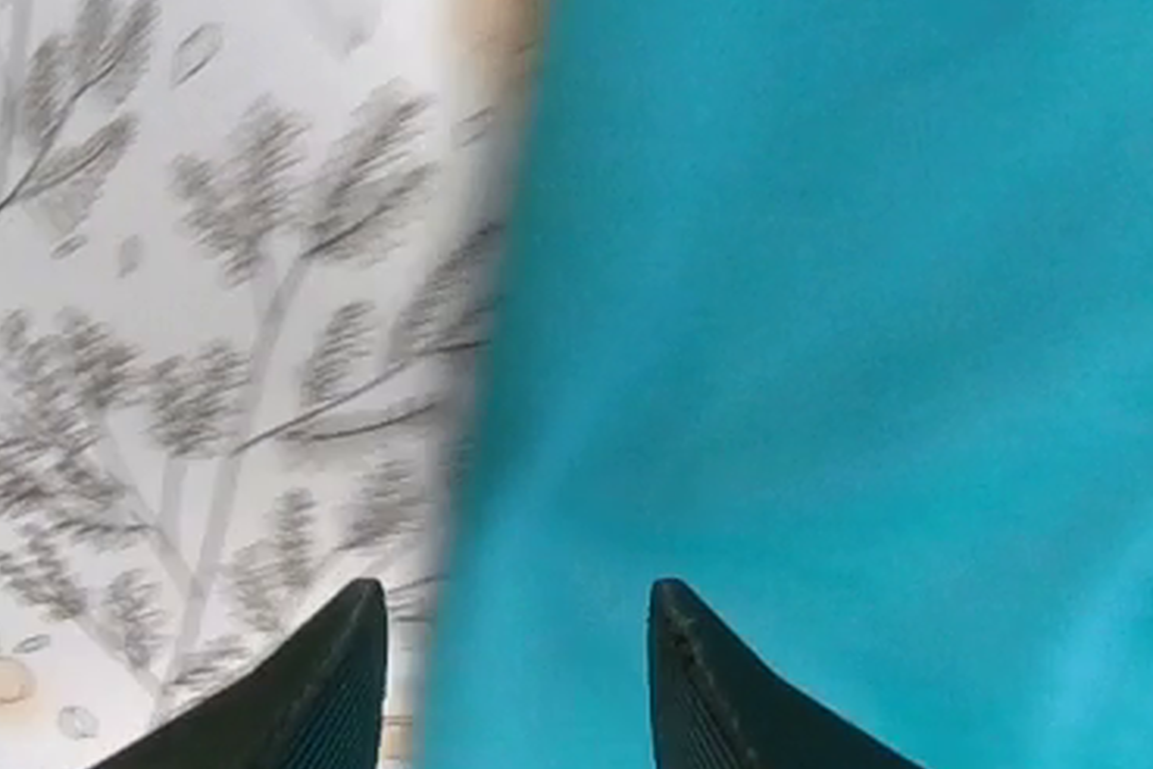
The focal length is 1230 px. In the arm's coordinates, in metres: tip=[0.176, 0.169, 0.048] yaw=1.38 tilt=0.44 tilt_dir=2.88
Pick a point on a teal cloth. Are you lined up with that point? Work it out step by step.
Teal cloth: at (1013, 276)
Where the gripper would land: (509, 490)
Gap right in the picture ≈ 0.067 m
Gap up in the picture ≈ 0.032 m
Picture right, in the arm's axes = (cos(yaw), sin(yaw)) = (cos(1.38), sin(1.38)) = (0.190, 0.982)
Picture up, in the arm's axes = (-sin(yaw), cos(yaw)) = (-0.982, 0.190)
Move = gap right * picture right + gap up * picture up = 0.067 * (0.190, 0.982) + 0.032 * (-0.982, 0.190) = (-0.019, 0.072) m
Goal = tip + move = (0.176, 0.169) + (-0.019, 0.072) = (0.157, 0.241) m
Distance to move = sqrt((-0.019)^2 + 0.072^2) = 0.074 m
Lined up (within 0.02 m)? 0.074 >= 0.02, so no
